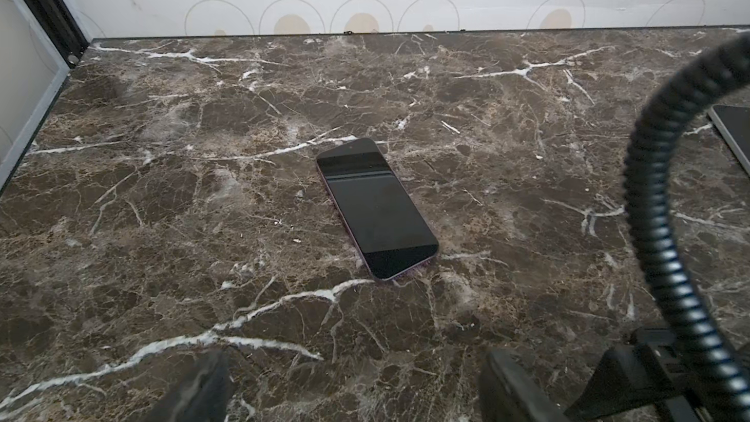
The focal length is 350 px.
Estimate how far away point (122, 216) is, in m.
0.332
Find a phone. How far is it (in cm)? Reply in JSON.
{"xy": [396, 241], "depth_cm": 31.8}
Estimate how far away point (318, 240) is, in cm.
32.6
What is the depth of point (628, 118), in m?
0.440
